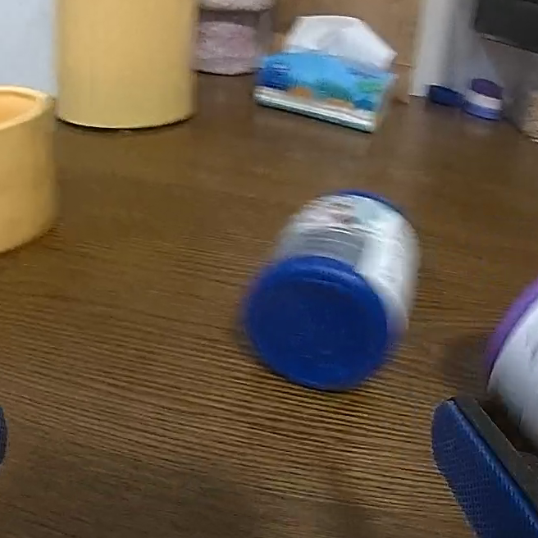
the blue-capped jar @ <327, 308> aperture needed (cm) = 5.8
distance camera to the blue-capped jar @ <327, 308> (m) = 0.186
